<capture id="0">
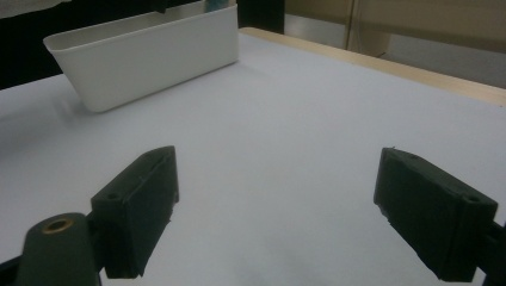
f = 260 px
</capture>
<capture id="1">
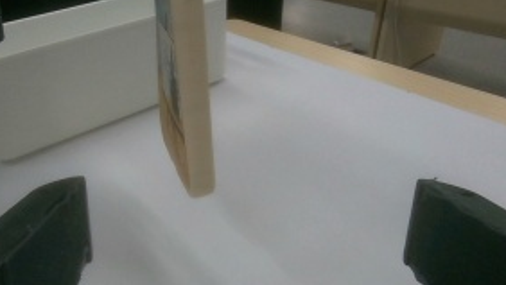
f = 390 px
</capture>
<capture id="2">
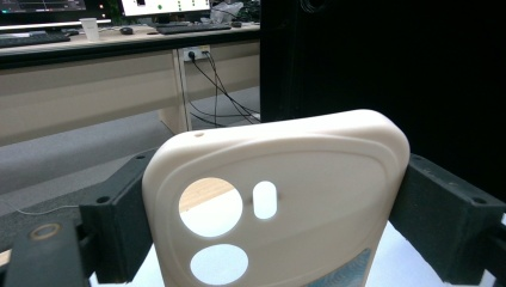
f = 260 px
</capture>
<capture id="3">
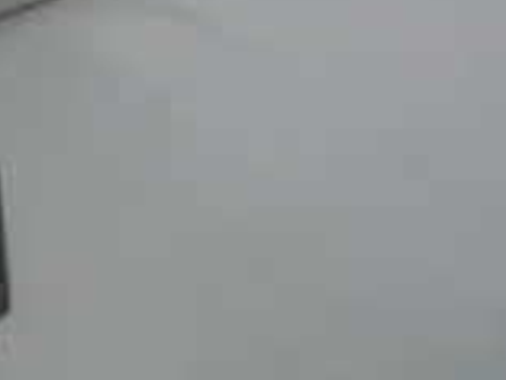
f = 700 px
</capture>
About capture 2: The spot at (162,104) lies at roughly 1624 mm from the camera.
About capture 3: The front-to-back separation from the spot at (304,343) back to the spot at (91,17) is 176 mm.
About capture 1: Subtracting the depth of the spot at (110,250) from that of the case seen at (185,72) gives -104 mm.
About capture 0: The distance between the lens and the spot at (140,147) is 304 mm.
